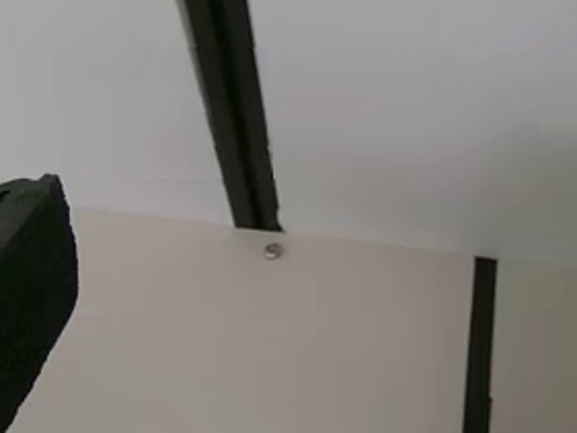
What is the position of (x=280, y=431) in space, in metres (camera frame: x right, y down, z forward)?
(-0.004, 0.146, 0.570)

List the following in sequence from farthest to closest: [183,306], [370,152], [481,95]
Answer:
[183,306], [370,152], [481,95]

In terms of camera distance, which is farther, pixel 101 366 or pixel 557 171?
pixel 101 366

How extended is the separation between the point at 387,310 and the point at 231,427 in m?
0.139

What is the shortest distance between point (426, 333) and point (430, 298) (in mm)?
29

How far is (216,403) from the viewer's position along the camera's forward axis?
58.6 centimetres

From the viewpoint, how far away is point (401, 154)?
55.0 cm

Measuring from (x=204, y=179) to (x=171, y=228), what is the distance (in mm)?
69

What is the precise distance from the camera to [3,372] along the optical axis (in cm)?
9.8

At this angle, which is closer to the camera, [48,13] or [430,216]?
[48,13]

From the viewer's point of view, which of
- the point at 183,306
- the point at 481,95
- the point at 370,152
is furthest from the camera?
the point at 183,306

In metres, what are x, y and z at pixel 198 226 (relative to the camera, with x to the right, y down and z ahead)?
(-0.071, 0.007, 0.672)

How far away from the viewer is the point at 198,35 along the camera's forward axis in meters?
0.496

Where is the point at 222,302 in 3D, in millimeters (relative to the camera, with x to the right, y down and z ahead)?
(-48, 64, 631)

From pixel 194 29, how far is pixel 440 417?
1.009 feet

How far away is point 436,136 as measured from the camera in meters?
0.526

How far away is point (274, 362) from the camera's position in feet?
1.967

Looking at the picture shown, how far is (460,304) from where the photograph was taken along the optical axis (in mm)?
609

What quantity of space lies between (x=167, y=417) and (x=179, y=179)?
172 mm

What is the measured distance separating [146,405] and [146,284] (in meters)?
0.097

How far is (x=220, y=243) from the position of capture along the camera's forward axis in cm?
66.1

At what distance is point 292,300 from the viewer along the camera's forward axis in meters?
0.626

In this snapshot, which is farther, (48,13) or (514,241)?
(514,241)
